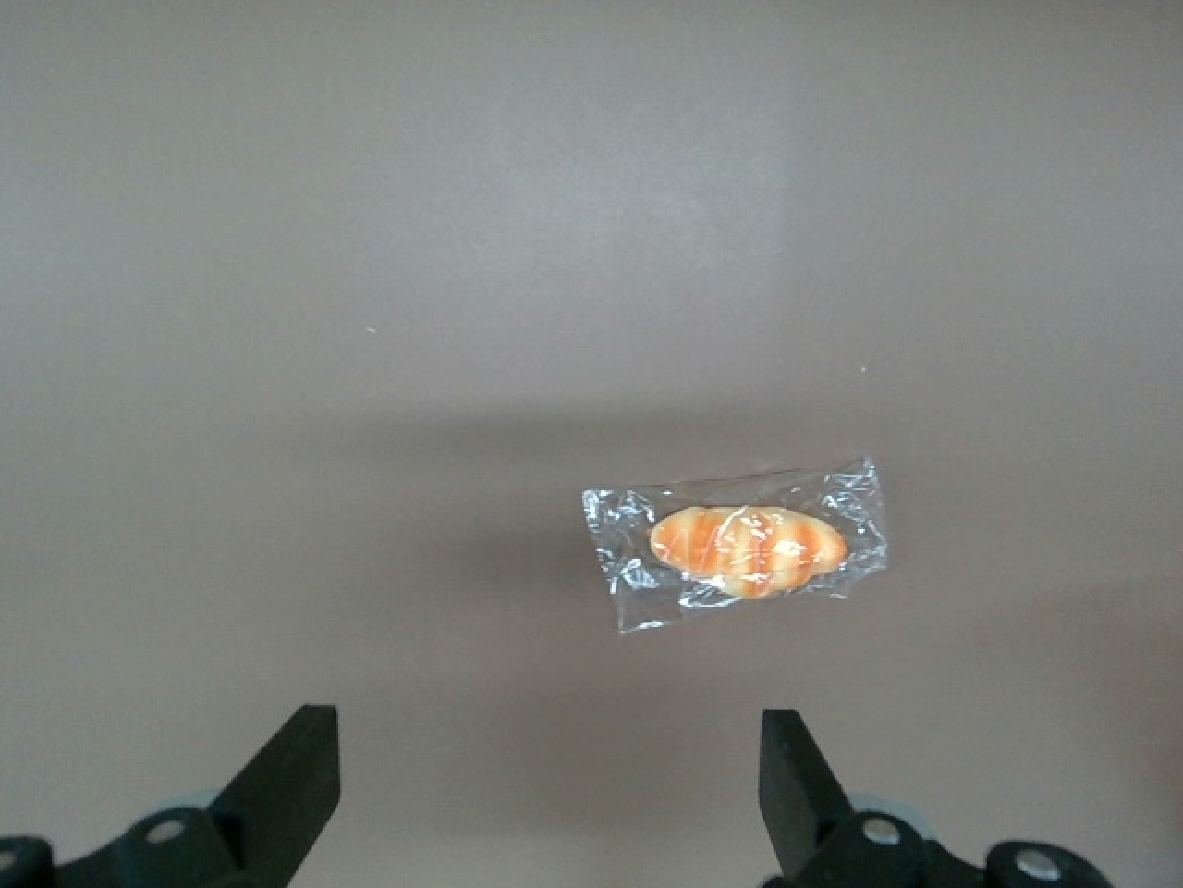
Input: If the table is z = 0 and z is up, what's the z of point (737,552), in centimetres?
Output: roughly 4 cm
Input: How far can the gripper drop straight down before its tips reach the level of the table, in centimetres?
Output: roughly 33 cm
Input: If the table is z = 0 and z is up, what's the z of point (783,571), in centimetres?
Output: roughly 4 cm
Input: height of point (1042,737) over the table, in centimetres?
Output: roughly 0 cm
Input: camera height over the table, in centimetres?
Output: roughly 48 cm
